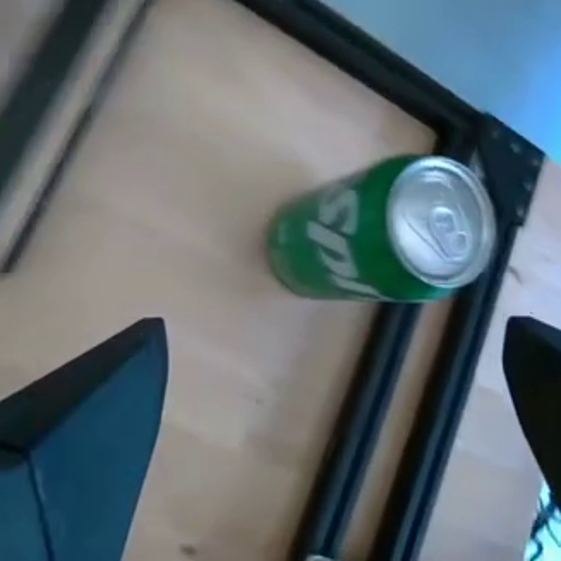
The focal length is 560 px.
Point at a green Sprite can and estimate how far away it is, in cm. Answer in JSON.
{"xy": [388, 235], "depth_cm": 22.6}
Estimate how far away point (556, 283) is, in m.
0.422
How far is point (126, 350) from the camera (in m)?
0.088
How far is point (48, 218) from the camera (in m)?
0.287
